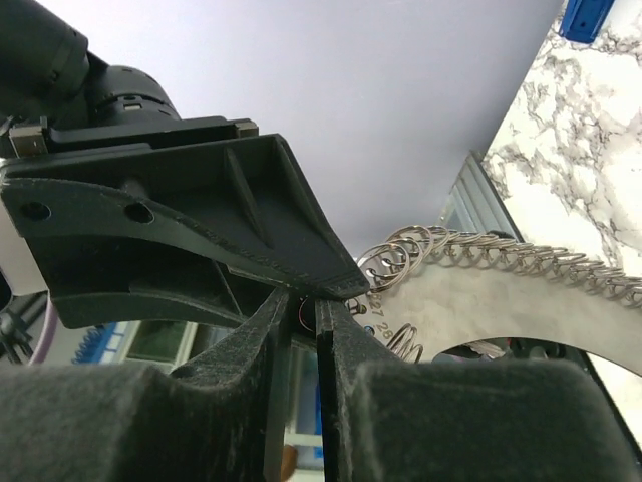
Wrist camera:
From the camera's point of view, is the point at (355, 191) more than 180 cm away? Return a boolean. False
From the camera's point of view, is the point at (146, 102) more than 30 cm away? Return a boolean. False
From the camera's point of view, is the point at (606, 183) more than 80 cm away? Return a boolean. False
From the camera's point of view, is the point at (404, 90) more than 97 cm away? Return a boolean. False
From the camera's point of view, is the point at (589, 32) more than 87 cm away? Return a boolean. False
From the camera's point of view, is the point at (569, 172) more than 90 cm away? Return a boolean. False
